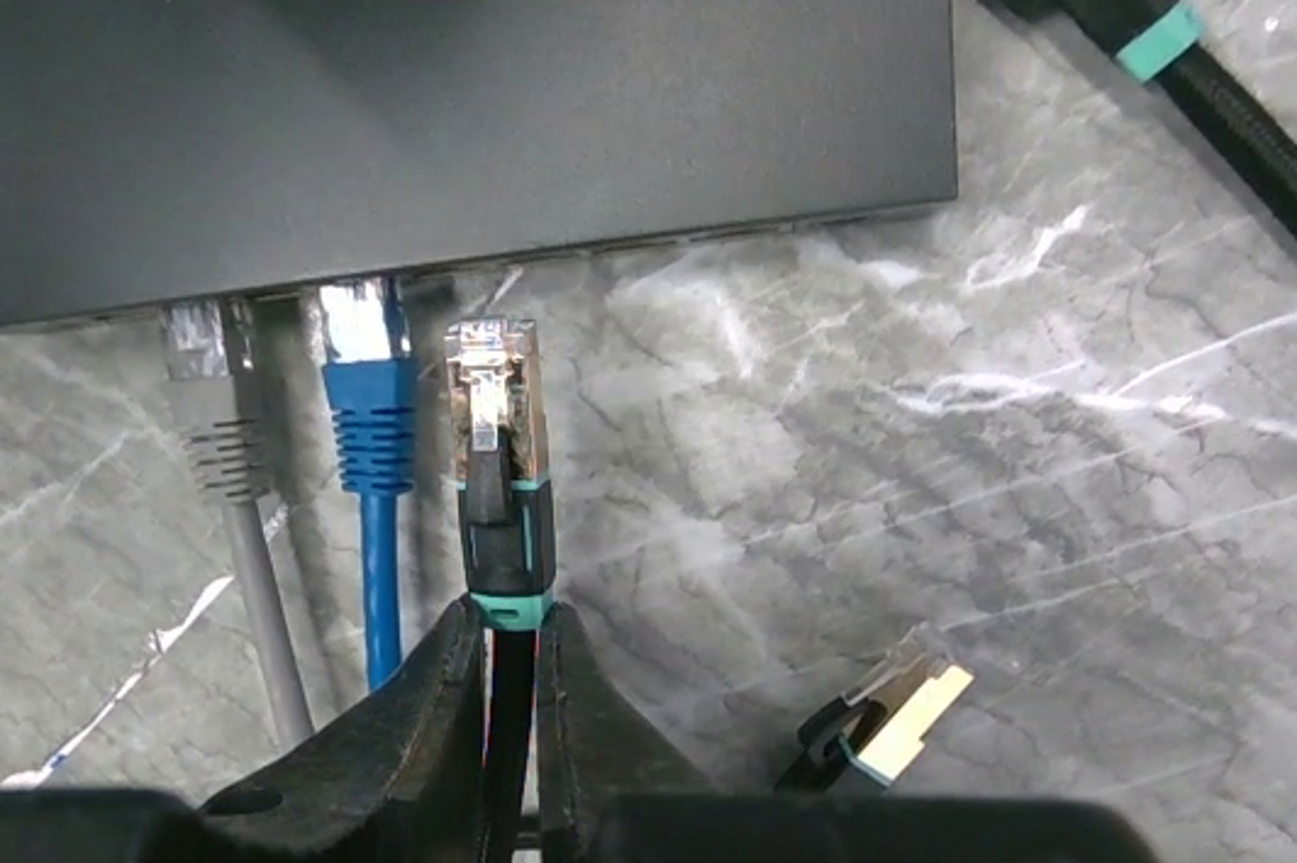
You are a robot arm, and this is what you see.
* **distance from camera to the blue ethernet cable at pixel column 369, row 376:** 150 millimetres
